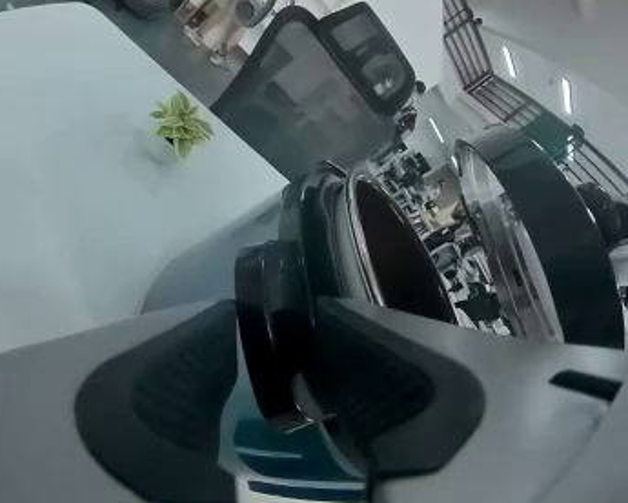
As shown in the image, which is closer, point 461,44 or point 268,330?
point 268,330

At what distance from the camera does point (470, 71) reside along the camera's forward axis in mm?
4838

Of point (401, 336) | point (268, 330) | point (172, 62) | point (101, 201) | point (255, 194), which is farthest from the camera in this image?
point (172, 62)

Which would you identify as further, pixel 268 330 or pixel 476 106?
pixel 476 106

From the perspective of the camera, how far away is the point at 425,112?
212.96 inches

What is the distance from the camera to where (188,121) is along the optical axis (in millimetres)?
284

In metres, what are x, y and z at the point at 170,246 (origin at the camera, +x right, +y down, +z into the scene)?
(-0.156, 0.001, 0.285)

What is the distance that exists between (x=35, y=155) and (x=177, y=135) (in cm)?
15.3

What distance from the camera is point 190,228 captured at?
0.319 m

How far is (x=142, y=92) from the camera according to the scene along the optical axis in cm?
31.3

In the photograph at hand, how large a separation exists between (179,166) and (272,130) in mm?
483

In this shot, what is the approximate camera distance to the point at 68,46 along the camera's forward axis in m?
0.212

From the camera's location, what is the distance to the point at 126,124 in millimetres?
276

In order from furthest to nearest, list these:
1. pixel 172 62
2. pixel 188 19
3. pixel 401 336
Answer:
1. pixel 188 19
2. pixel 172 62
3. pixel 401 336

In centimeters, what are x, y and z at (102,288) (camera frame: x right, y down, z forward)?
(-18.1, 4.4, 21.0)

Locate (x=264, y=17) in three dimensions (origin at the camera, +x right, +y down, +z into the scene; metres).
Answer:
(-0.454, -2.372, 2.130)

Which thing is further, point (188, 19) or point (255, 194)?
point (188, 19)

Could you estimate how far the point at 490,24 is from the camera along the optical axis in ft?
13.976

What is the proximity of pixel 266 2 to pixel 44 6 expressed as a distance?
2813mm

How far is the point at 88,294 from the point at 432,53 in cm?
451.5

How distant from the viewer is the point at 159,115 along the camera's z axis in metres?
0.270

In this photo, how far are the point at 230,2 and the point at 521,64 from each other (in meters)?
6.609

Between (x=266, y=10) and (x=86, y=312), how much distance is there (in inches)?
122.47
